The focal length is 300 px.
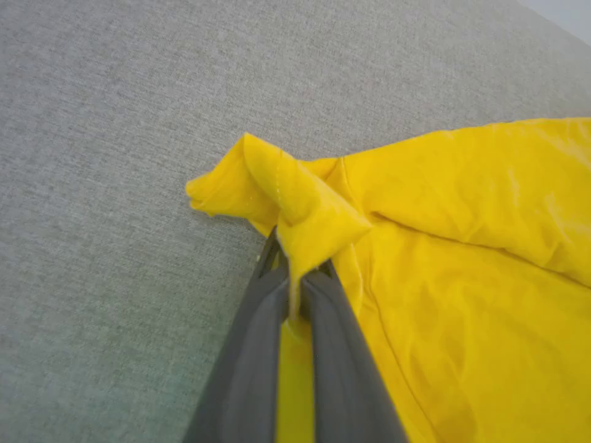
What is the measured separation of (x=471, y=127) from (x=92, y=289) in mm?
197

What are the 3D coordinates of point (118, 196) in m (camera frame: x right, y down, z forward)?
(-0.071, -0.010, 0.117)

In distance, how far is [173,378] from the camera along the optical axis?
0.359 feet

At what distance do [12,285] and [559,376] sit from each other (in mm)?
237

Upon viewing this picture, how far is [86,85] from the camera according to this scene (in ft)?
0.41

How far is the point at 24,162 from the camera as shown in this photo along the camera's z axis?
0.11 m

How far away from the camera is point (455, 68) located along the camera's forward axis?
190 mm

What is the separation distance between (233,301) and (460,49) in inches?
8.52

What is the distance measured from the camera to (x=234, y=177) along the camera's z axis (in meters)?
0.11

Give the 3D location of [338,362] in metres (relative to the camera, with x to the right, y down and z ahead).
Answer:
(0.009, 0.029, 0.062)

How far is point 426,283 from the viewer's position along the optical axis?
137 millimetres

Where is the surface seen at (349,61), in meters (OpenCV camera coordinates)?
(0.031, -0.091, 0.167)

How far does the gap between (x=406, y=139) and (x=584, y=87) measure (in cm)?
19.9

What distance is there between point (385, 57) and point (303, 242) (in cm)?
14.5

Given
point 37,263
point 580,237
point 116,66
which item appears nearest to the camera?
point 37,263

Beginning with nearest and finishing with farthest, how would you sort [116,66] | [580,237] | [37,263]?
[37,263]
[116,66]
[580,237]

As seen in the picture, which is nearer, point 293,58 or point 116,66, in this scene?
point 116,66

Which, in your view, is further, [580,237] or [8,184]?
[580,237]

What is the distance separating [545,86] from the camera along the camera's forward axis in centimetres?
21.4

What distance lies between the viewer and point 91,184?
0.378 feet

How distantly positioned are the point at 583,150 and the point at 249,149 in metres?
0.21

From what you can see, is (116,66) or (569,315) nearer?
(116,66)

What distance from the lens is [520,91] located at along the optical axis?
0.20 meters
